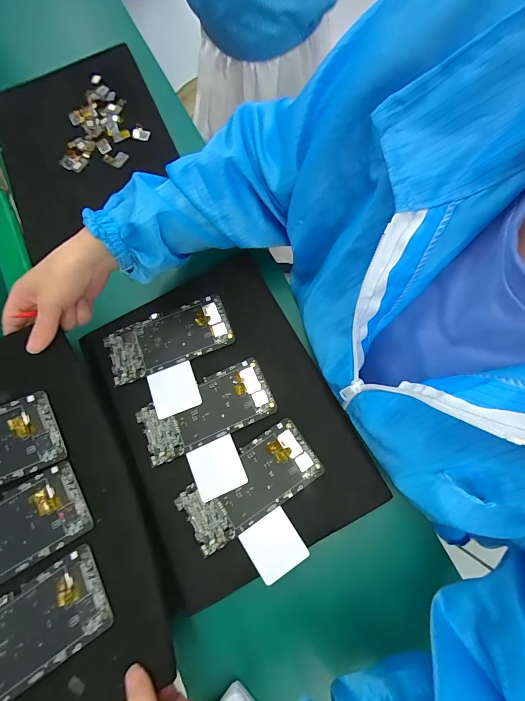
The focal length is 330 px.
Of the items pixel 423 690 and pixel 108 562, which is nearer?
pixel 423 690

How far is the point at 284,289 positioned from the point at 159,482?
0.274 m

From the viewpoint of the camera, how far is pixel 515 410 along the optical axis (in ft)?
0.535

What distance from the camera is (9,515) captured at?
31.5cm

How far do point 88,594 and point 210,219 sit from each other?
37.1 centimetres

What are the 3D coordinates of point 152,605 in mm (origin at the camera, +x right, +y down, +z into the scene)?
(-98, 229, 290)

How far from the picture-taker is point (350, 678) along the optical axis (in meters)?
0.253

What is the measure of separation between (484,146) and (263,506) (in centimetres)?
34.8

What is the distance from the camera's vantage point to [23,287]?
0.319 meters

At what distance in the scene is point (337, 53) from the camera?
0.247 m

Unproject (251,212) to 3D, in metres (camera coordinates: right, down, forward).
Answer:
(-0.011, -0.145, 0.347)

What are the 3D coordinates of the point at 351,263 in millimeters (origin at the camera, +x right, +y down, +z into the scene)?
(73, -71, 268)

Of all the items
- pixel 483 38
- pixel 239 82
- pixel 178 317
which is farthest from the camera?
pixel 239 82

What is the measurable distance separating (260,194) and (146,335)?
21.7 centimetres

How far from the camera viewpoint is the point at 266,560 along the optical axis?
1.103ft

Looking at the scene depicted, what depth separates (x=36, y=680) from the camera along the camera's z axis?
26.6 centimetres

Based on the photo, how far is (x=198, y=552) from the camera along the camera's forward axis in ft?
1.128

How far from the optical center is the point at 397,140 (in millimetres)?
195

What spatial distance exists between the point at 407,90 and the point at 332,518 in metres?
0.365

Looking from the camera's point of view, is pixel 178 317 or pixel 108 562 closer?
pixel 108 562

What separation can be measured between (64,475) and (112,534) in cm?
7.5

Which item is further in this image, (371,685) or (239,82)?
(239,82)

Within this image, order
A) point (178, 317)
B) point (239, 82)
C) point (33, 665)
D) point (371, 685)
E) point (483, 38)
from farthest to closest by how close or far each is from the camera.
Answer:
point (239, 82)
point (178, 317)
point (33, 665)
point (371, 685)
point (483, 38)
